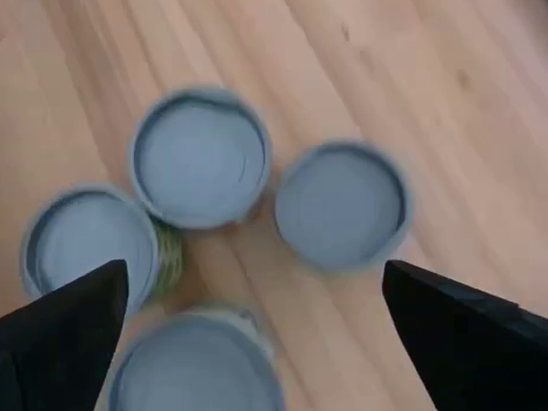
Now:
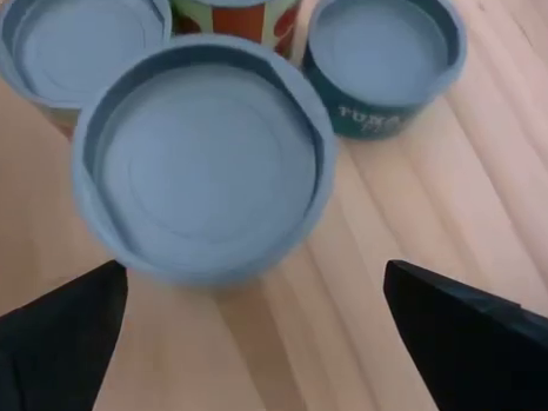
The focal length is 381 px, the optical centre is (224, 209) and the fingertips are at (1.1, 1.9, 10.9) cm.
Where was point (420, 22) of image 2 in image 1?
[376, 180]
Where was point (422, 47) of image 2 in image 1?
[375, 204]
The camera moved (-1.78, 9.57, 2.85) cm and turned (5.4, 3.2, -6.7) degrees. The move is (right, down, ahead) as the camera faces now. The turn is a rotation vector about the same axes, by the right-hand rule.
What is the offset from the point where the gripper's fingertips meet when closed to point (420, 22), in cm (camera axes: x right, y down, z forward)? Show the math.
Same point in image 1: (376, 180)
Lens distortion: small
Without the rotation = (376, 180) rotated by (-5.4, -3.2, 6.7) degrees = (352, 232)
Disparity in y = 232 - 22 = 210 px
Pixels from centre = 232 - 209 = 23 px
Depth = (focal length · move down - pixels from centre · move ahead) / disparity = (381 · 9.57 - 23 · 2.85) / 210 = (3646.17 - 65.55) / 210 = 3580.62 / 210 = 17.1 cm
Right of the camera ≈ 9.0 cm
Down from the camera ≈ -8.4 cm
Offset = (right, down, depth) - fingertips = (9.0, -8.4, 17.1) - (1.1, 1.9, 10.9) = (7.9, -10.3, 6.2) cm
Between the fingers? no
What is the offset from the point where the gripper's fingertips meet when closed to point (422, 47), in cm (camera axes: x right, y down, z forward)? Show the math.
Same point in image 1: (375, 204)
Lens distortion: small
Without the rotation = (375, 204) rotated by (-5.4, -3.2, 6.7) degrees = (349, 256)
Disparity in y = 256 - 47 = 209 px
Pixels from centre = 256 - 209 = 47 px
Depth = (focal length · move down - pixels from centre · move ahead) / disparity = (381 · 9.57 - 47 · 2.85) / 209 = (3646.17 - 133.95) / 209 = 3512.22 / 209 = 16.8 cm
Right of the camera ≈ 8.9 cm
Down from the camera ≈ -7.2 cm
Offset = (right, down, depth) - fingertips = (8.9, -7.2, 16.8) - (1.1, 1.9, 10.9) = (7.8, -9.1, 5.9) cm
Between the fingers? no
